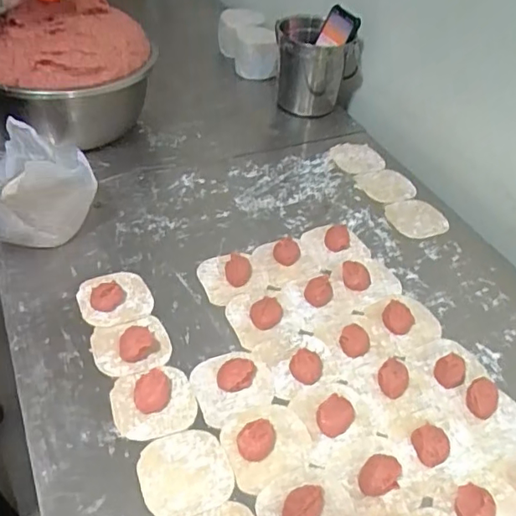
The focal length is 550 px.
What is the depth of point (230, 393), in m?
0.543
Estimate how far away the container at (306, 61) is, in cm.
92.4
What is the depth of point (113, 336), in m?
0.564
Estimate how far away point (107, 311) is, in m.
0.609
